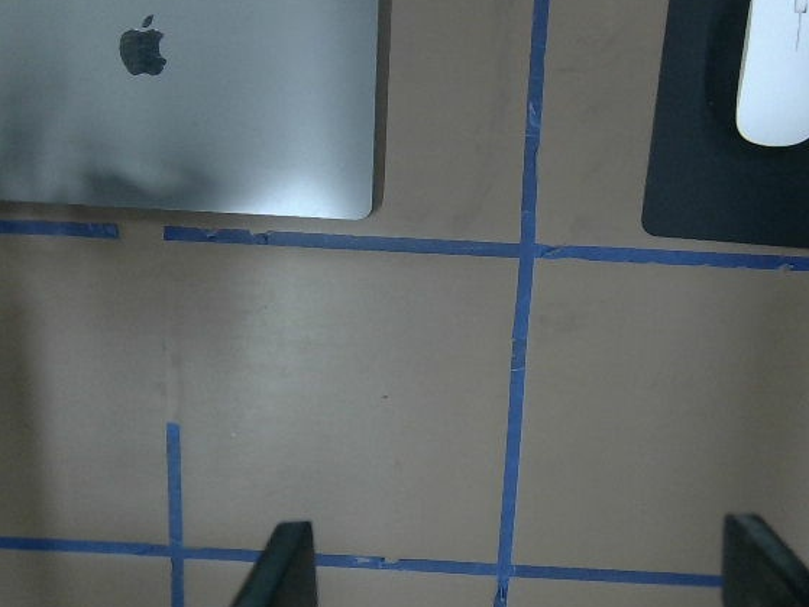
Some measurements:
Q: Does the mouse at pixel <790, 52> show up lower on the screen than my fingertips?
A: No.
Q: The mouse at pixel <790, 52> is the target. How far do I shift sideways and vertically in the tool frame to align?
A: It's 188 mm to the right and 175 mm up.
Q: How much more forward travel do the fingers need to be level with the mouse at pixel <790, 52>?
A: Around 276 mm to go.
